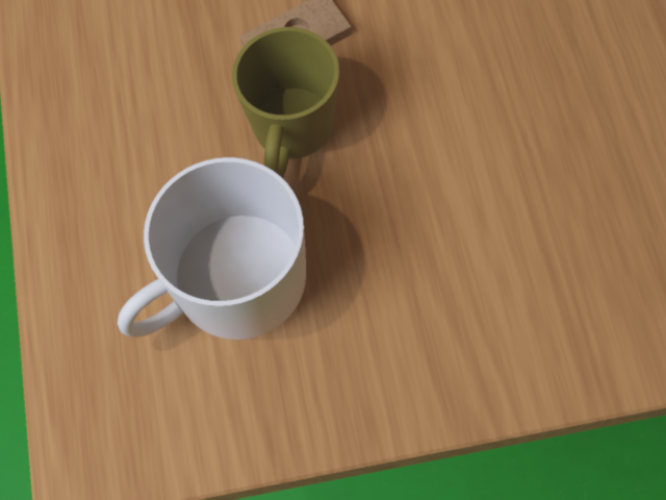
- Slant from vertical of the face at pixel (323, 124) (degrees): 6
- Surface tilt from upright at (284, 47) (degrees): 5
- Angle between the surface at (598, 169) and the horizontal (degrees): 0
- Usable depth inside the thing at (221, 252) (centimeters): 7.5
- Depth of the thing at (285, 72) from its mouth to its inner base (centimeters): 6.3
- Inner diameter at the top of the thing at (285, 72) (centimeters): 6.4
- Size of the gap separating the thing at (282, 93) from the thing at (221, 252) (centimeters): 1.0
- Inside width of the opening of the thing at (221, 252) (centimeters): 9.1
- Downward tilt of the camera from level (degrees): 68
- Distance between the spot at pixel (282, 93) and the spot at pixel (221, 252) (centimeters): 13.0
